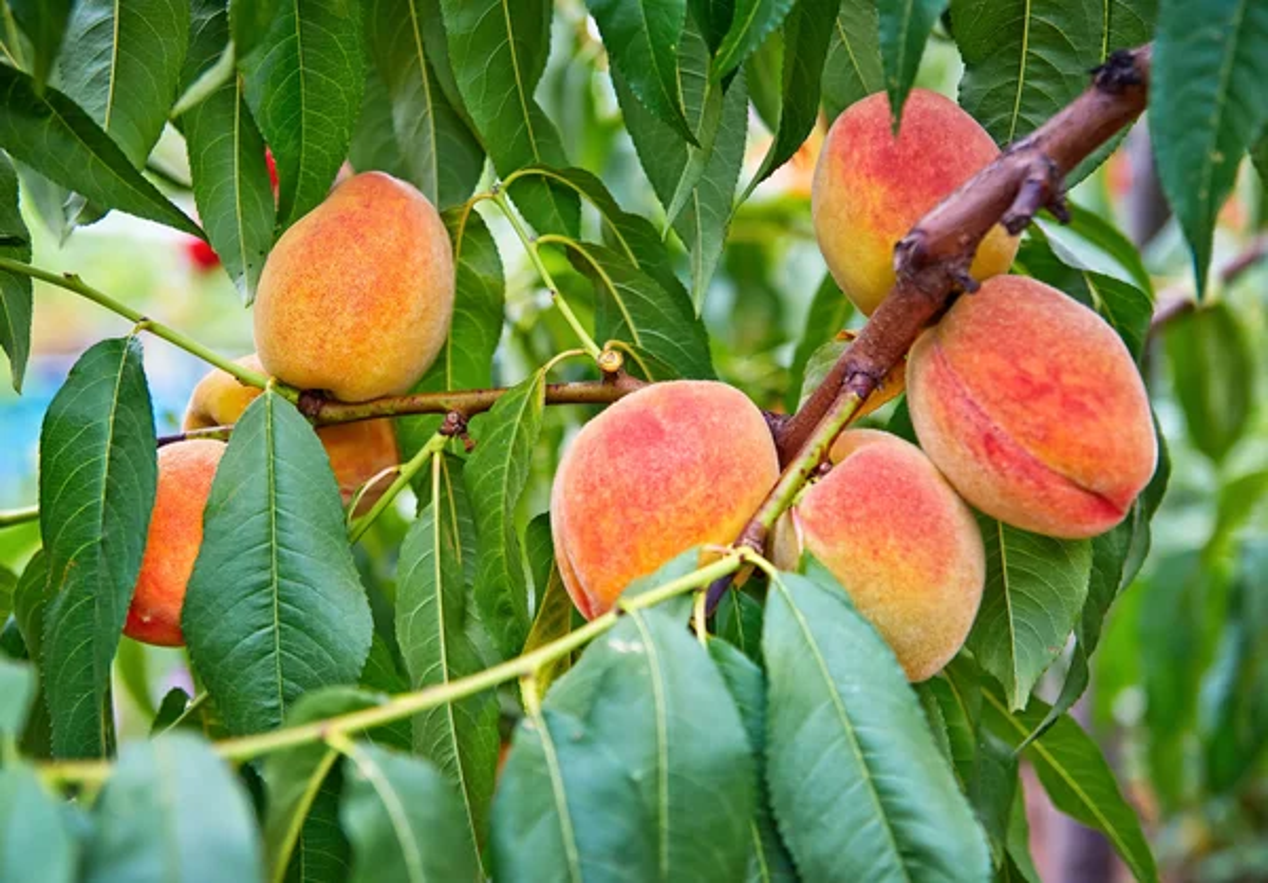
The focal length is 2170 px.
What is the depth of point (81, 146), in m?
0.61
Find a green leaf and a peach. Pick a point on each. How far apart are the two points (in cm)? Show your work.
Green leaf: pixel (91, 533), depth ≈ 61.2 cm
Peach: pixel (1032, 408), depth ≈ 57.3 cm
Gap across the image ≈ 26.1 cm
Depth gap = 61.2 - 57.3 = 3.9 cm
Total distance = √(gap across the image² + depth gap²) = √(26.1² + 3.9²) = 26.4 cm
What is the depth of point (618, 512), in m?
0.57
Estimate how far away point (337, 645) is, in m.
0.59
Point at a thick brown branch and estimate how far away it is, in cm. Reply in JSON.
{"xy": [968, 224], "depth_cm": 56.7}
